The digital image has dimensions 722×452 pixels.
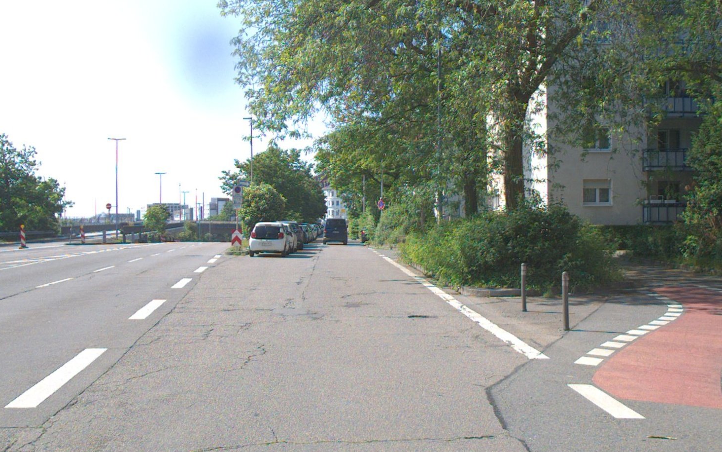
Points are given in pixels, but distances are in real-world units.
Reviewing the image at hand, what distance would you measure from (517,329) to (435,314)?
2.27 m

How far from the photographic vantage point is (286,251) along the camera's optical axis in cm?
3562

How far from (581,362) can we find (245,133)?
597 inches

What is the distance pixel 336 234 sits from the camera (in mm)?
60388

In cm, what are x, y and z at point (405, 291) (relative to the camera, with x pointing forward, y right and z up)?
(1737, 98, -137)

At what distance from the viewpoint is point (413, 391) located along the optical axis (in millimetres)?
7146

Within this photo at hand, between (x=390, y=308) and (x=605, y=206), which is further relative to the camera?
(x=605, y=206)

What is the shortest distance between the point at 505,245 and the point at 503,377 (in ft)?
33.1

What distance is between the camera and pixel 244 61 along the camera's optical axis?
76.6 feet

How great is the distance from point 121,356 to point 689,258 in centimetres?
2055

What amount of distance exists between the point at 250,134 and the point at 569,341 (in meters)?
14.0

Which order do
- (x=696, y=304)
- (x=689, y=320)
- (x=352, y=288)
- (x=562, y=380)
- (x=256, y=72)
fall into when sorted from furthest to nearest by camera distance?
(x=256, y=72)
(x=352, y=288)
(x=696, y=304)
(x=689, y=320)
(x=562, y=380)

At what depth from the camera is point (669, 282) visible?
19.8 meters

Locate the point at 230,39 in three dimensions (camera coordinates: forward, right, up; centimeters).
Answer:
(2095, -345, 469)

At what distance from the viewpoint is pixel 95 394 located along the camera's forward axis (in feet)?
22.3

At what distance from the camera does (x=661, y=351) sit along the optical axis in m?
9.81

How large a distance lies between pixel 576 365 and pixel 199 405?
4.10 metres

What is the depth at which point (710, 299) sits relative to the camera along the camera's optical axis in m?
15.9

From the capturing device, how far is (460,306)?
14449mm

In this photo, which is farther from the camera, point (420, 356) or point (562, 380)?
point (420, 356)

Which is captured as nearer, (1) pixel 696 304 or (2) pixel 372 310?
(2) pixel 372 310

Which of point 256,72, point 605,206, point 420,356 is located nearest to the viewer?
point 420,356

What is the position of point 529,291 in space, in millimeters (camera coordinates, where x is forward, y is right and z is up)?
(16870, 3559, -1316)
